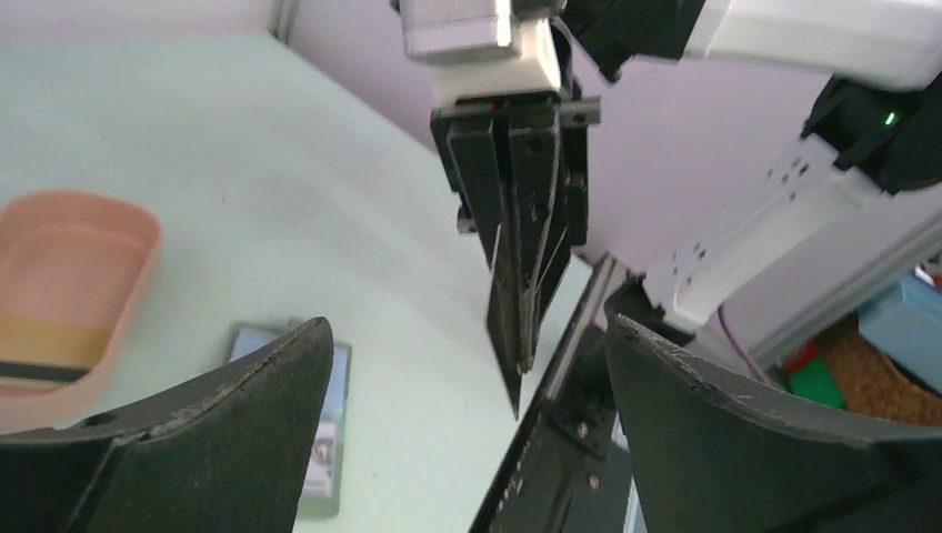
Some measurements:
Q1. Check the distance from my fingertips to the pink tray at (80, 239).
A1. 415 mm

